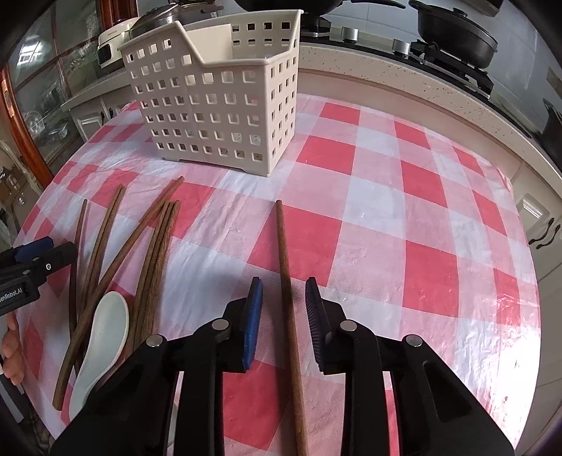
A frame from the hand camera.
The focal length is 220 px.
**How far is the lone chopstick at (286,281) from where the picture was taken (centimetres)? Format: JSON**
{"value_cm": 13.8}

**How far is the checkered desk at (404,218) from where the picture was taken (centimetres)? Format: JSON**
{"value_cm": 16.9}

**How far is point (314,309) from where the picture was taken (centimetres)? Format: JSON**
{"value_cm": 9.3}

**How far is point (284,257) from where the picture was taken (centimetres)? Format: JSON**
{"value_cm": 14.7}

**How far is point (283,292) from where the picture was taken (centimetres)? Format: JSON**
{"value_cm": 13.4}

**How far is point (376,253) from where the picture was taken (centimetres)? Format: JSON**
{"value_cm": 15.0}

